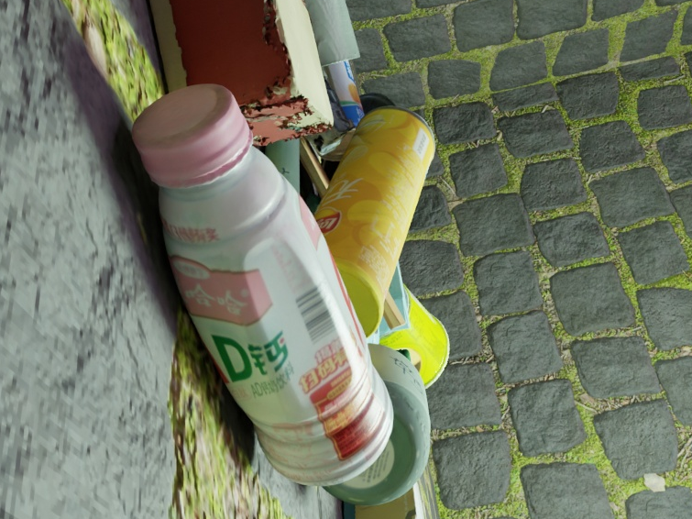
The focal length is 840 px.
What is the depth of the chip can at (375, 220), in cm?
61.5
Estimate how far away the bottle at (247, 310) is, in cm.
36.1
